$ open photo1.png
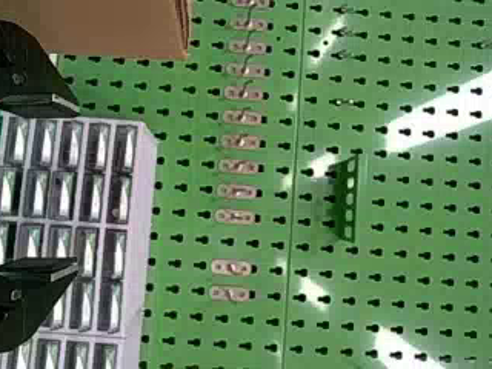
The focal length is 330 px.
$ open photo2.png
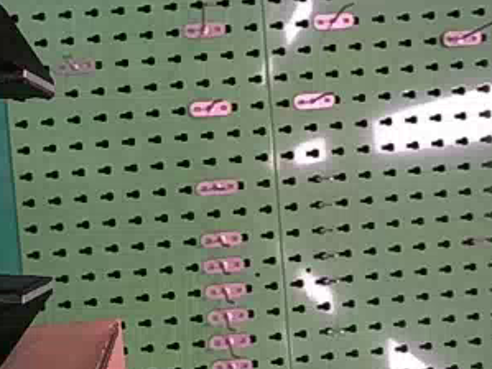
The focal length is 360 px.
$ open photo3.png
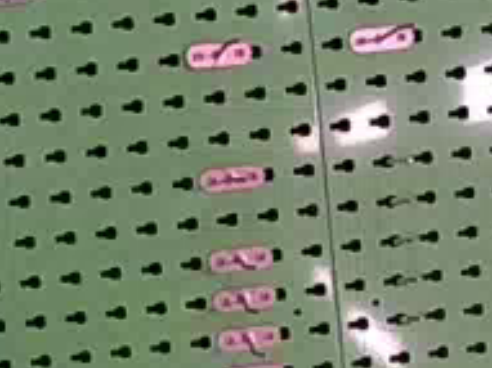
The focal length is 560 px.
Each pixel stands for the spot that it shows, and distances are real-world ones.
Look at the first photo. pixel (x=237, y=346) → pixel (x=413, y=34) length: 82 cm
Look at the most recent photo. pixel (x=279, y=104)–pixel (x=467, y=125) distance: 26 cm
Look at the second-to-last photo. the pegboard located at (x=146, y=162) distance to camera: 74 cm
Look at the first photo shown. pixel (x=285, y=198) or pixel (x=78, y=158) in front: pixel (x=78, y=158)
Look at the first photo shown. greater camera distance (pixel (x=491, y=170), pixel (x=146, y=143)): pixel (x=491, y=170)
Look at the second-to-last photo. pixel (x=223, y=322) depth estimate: 76 cm
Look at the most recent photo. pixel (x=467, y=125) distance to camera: 80 cm
